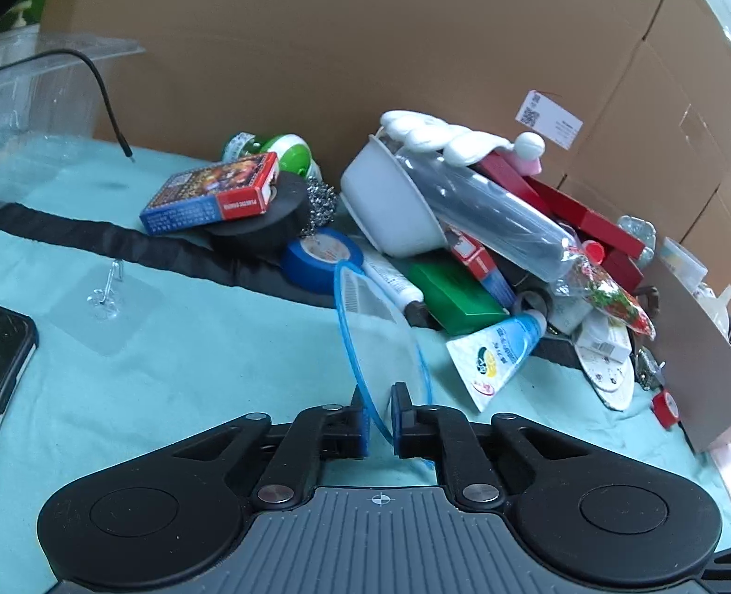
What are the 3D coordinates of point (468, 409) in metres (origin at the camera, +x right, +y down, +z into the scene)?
(0.062, 0.068, 0.198)

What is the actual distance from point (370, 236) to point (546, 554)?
0.802ft

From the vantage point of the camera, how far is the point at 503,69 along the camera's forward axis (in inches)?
10.82

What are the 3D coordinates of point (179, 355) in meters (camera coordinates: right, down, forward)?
(-0.092, 0.028, 0.153)

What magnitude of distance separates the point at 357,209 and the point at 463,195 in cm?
7.9

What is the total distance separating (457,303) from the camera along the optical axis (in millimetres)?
239

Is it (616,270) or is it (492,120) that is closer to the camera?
(616,270)

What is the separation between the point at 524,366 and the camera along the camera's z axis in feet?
0.846

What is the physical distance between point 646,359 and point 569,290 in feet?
0.887

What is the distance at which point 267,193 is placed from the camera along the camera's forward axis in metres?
0.207

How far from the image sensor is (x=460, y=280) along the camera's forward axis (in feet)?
0.903

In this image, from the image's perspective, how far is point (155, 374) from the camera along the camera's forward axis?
139mm

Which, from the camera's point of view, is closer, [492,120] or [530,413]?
[530,413]

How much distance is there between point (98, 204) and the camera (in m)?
0.206

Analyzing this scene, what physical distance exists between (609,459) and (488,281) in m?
0.219

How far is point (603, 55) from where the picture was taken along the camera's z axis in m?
0.247

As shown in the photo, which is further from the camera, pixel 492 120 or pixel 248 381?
pixel 492 120
